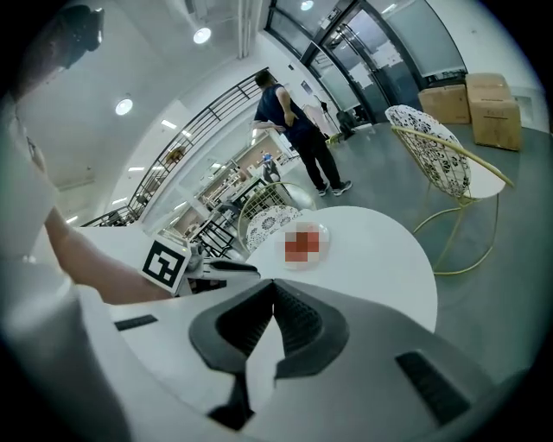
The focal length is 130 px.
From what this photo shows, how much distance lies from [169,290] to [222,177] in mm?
4970

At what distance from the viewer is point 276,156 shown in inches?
193.57

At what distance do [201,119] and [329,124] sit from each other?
4.268m

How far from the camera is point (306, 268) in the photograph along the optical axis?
10.54 inches

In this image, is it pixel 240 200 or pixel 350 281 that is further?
pixel 240 200

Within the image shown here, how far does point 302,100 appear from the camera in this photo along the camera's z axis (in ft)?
11.269

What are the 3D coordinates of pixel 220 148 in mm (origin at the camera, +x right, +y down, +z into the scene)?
(-1917, -2479, 4111)

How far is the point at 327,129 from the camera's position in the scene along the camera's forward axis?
342.1 cm

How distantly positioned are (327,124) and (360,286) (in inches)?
178.77

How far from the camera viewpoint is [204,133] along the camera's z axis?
3.783 metres

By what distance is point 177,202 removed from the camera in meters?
4.336

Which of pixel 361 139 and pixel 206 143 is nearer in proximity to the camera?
pixel 361 139

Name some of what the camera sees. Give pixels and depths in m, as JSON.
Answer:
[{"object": "plate", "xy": [305, 244], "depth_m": 0.302}]

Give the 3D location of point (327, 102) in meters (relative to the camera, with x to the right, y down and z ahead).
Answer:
(1.588, -3.480, 2.998)

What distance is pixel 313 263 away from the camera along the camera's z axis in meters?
0.264

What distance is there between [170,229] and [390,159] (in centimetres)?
690.7

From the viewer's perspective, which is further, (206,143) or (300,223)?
(206,143)

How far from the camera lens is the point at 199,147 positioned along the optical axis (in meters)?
3.764
